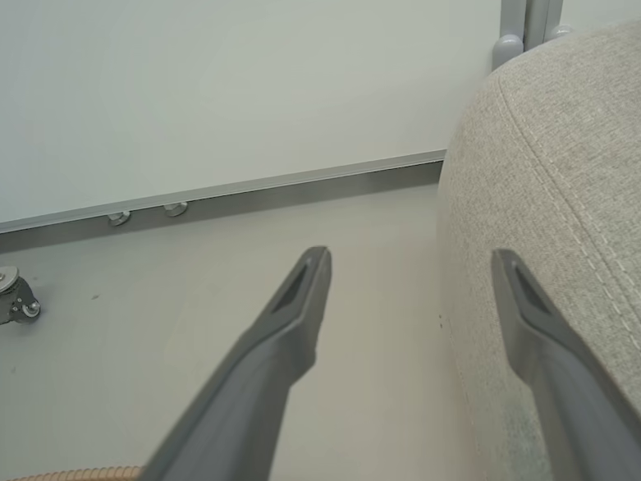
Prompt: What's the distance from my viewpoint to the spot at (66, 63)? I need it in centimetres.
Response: 57.2cm.

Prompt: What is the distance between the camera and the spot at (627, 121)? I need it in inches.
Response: 6.2in.

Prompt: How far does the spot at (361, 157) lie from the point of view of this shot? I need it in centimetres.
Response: 63.9cm.

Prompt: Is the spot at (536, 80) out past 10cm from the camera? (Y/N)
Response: Y.

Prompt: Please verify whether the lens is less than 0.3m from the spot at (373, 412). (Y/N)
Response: N.

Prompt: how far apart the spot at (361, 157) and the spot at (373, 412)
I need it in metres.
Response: 0.380m.

